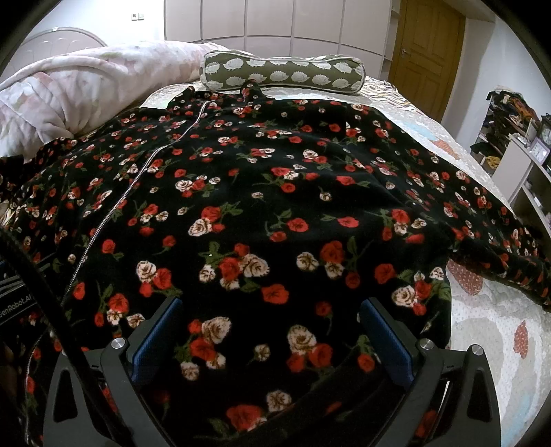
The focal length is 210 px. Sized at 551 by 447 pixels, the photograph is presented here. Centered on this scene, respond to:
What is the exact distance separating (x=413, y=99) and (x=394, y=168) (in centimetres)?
284.7

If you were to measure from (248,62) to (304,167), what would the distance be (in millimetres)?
398

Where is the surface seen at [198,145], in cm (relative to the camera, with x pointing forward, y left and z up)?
(21.3, 8.3, 10.3)

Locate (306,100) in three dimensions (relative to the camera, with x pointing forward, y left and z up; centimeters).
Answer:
(23.9, -4.7, 18.1)

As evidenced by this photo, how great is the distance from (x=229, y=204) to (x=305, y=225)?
0.056m

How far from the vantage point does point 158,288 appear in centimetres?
11.0

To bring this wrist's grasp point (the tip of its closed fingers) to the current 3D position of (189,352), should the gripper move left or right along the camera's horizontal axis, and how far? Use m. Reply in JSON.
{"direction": "left", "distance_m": 0.043}

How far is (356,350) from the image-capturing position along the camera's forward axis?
3.70 inches

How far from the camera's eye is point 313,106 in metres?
0.231

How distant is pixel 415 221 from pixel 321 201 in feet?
0.224

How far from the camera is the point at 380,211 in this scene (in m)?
0.129

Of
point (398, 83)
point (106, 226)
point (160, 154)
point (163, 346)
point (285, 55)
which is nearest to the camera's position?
point (163, 346)

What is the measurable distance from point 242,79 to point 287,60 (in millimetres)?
120

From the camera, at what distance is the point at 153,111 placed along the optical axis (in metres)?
0.288

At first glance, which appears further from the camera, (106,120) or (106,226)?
(106,120)

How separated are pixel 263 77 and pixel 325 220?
1.459ft

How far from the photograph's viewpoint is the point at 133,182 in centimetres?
17.1

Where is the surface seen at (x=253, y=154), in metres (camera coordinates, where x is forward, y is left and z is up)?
(0.192, 0.018, 0.079)

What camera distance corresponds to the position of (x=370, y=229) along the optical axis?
0.393 ft

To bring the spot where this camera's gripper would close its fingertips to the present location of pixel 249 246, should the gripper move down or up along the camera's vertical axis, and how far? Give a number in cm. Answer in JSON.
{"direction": "up", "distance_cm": 3.1}

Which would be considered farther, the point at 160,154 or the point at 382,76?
the point at 382,76

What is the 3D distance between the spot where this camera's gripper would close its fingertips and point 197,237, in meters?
0.061

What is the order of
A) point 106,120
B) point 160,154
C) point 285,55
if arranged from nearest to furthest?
1. point 160,154
2. point 106,120
3. point 285,55

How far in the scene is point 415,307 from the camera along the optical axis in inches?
3.63

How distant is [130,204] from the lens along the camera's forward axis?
15.1 centimetres

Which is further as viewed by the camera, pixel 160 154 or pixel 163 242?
pixel 160 154

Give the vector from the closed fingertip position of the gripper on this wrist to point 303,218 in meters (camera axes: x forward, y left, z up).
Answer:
(0.010, -0.020, 0.049)
